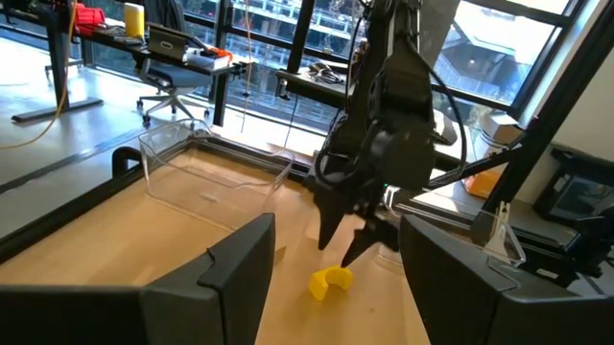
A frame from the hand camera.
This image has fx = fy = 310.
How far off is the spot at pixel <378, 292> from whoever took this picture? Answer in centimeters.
50.9 cm
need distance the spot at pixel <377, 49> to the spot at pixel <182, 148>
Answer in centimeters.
50.5 cm
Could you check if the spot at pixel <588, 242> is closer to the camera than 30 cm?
no
